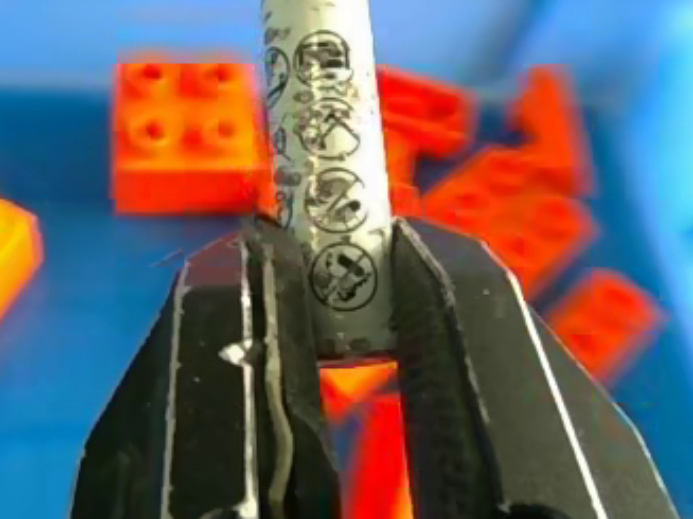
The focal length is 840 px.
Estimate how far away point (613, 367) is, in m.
0.173
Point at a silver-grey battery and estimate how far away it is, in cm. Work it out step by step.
Pixel: (325, 128)
Opposite edges: (275, 172), (385, 160)
Span in pixels = √((385 - 275)² + (172 - 160)²) = 111 px
Real span ≈ 1.3 cm
Depth = focal length × real span / span in pixels = 840 × 1.3 / 111 = 9.8 cm
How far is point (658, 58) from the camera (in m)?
0.196
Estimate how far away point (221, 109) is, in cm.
17.4
